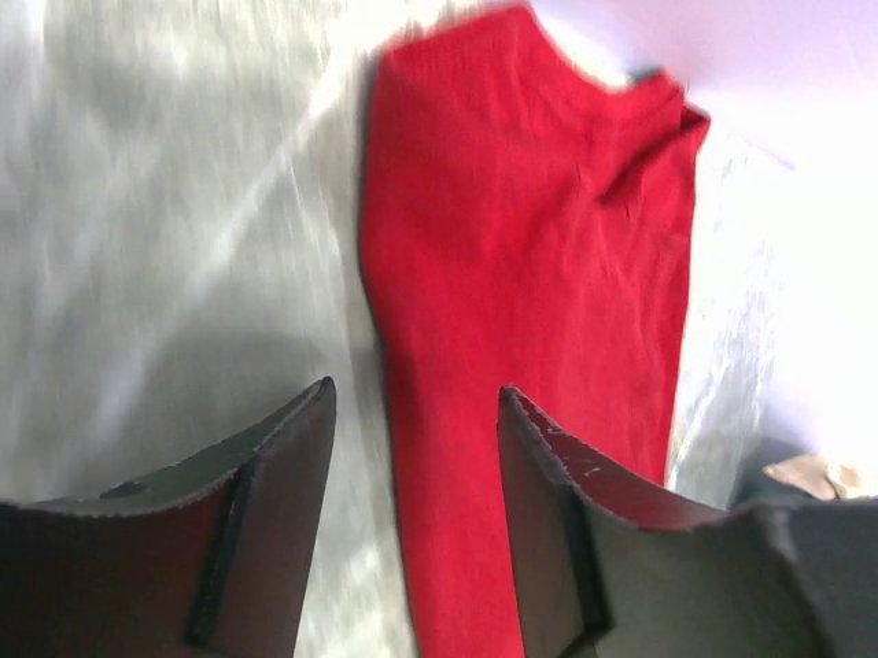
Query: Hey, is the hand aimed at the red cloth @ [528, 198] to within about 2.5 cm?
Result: No.
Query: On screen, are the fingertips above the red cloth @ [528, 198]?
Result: No.
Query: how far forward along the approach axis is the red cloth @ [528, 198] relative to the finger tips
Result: Around 9.0 cm to go.
